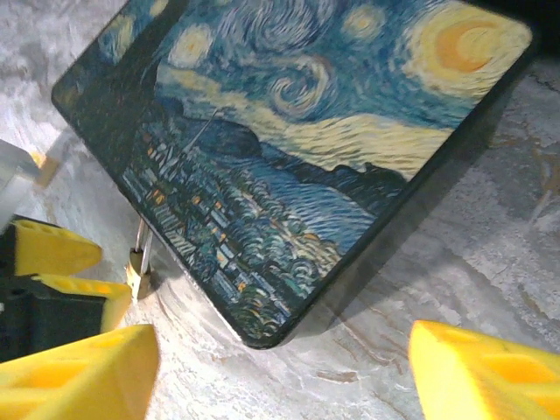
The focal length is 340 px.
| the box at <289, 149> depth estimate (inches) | 6 |
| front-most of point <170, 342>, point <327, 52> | point <327, 52> |
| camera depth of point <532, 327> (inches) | 7 |
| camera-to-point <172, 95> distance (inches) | 8 |
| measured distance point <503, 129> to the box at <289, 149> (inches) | 6 |
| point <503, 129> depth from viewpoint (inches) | 8 |
